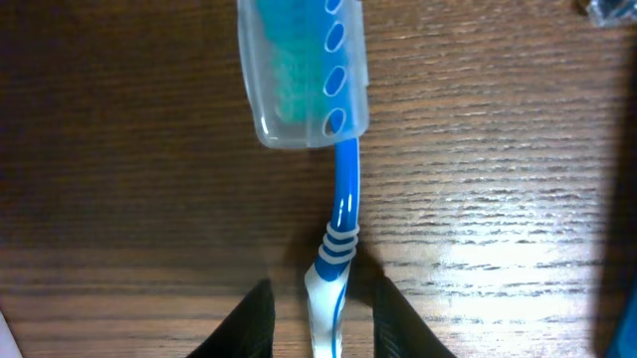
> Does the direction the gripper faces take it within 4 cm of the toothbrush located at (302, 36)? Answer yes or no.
No.
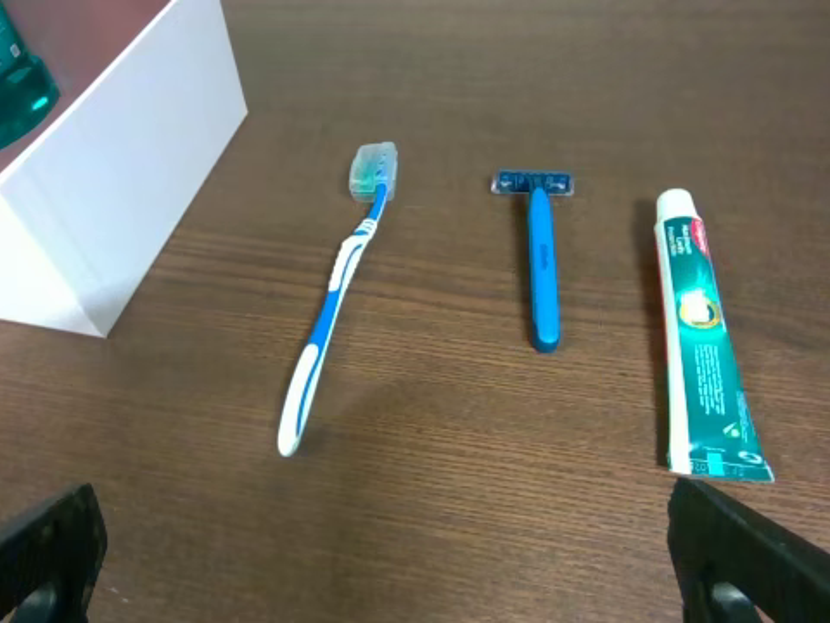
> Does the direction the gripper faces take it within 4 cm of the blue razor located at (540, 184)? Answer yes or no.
No.
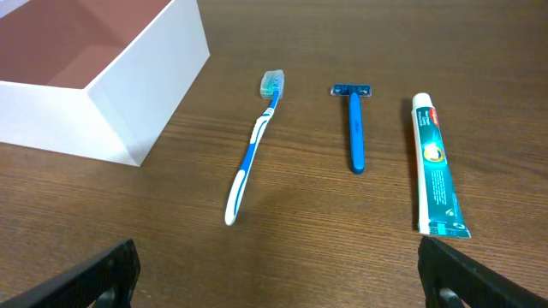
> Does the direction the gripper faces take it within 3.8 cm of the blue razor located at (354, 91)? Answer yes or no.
No.
